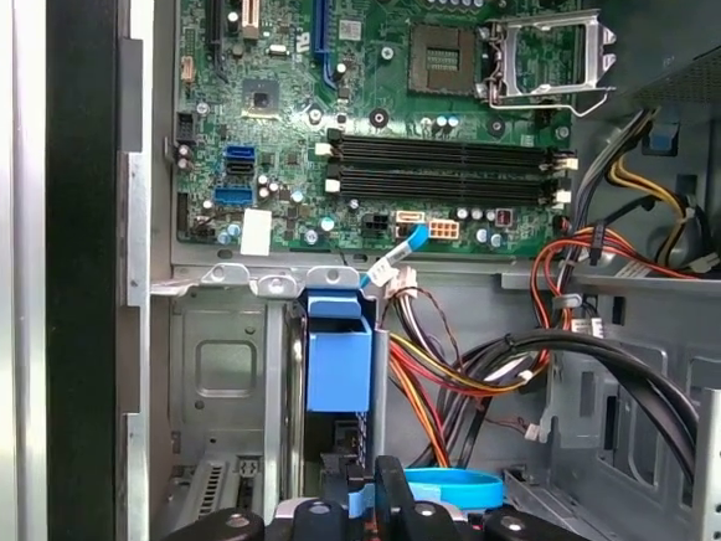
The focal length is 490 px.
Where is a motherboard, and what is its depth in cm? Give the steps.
Location: (333, 112)
Edges: (177, 116), (570, 123)
Span in the image = √((570 - 177)² + (123 - 116)²) = 393 px
Physical span ≈ 24.1 cm
Depth = focal length · physical span / span in the image = 490 · 24.1 / 393 = 30.0 cm
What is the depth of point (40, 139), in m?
0.13
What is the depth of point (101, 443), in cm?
13.8
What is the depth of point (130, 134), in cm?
13.9
